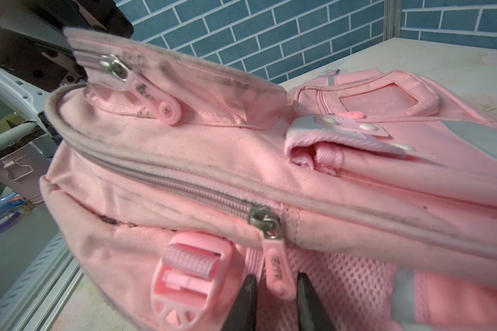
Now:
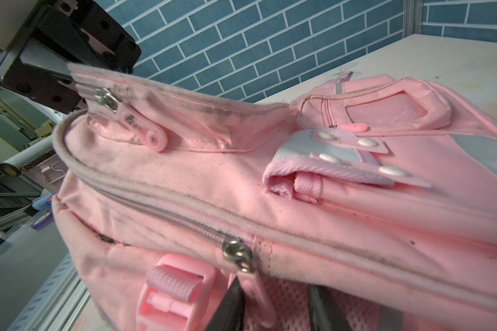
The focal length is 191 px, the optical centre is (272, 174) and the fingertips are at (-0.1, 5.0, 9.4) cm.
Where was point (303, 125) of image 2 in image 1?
[301, 113]
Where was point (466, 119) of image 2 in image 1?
[451, 108]
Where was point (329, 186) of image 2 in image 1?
[350, 157]
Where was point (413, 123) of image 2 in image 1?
[406, 111]
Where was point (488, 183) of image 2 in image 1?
[480, 158]
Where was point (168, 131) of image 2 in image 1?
[182, 104]
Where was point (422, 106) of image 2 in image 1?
[412, 96]
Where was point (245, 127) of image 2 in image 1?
[260, 105]
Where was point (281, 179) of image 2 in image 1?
[300, 152]
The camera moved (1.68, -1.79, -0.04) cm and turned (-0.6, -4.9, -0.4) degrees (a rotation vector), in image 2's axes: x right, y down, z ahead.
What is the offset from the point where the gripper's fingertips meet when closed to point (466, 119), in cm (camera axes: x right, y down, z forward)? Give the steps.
Match in image 1: (451, 108)
Lens distortion: small, but non-square pixels can throw off triangulation
Depth ≈ 18.1 cm
Right of the camera ≈ 18.3 cm
Down from the camera ≈ -5.0 cm
From the fingertips = (right, down, depth) − fingertips = (18.3, -5.0, 18.1) − (-0.1, 5.0, 9.4) = (18.4, -10.0, 8.7) cm
Is that point where the fingertips would close? no
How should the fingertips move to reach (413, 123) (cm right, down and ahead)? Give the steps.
Match in image 1: (406, 111)
Lens distortion: small, but non-square pixels can throw off triangulation
Depth ≈ 19.0 cm
Right of the camera ≈ 14.0 cm
Down from the camera ≈ -4.9 cm
From the fingertips = (right, down, depth) − fingertips = (14.0, -4.9, 19.0) − (-0.1, 5.0, 9.4) = (14.1, -9.9, 9.6) cm
Is that point where the fingertips would close? no
